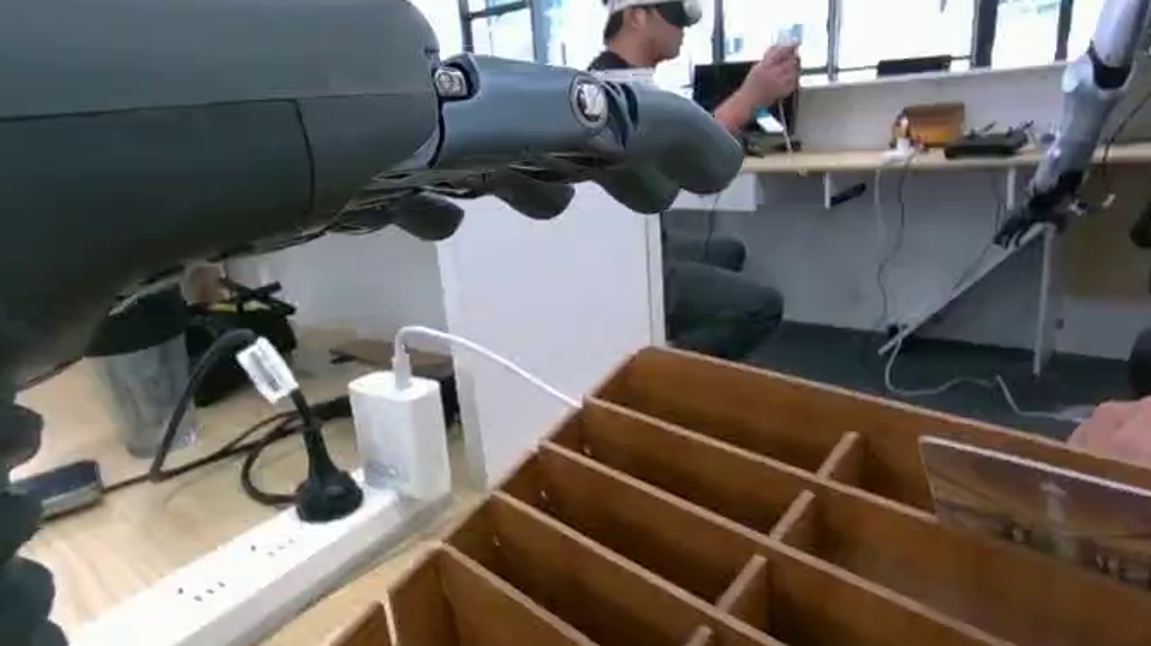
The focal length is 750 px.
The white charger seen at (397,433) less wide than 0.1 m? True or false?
True

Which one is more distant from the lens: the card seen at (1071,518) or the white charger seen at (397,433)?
The white charger is deeper.

